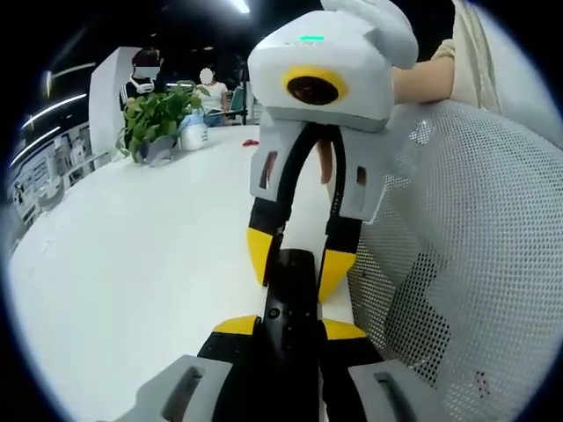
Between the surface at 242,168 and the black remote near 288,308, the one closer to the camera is the black remote near 288,308.
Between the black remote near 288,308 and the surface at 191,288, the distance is 93 mm.
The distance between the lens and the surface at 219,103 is 1708 mm.
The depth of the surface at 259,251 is 137 mm.
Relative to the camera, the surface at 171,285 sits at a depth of 142 mm.
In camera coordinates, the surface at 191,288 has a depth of 144 mm.
